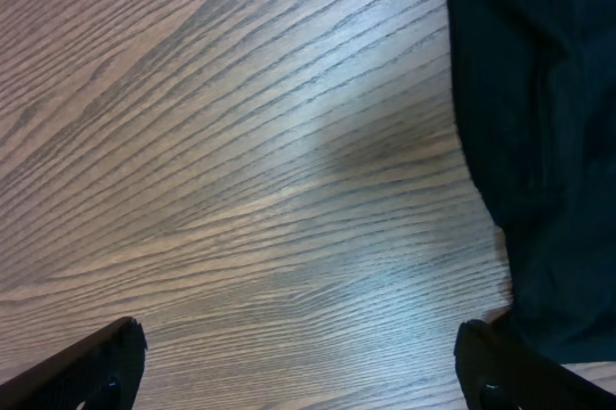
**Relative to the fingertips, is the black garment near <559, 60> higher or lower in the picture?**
In the picture, the black garment near <559, 60> appears higher than the fingertips.

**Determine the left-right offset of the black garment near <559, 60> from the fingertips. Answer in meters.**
It's 0.109 meters to the right.

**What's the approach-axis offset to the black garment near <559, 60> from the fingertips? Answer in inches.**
Approx. 3.7 inches.

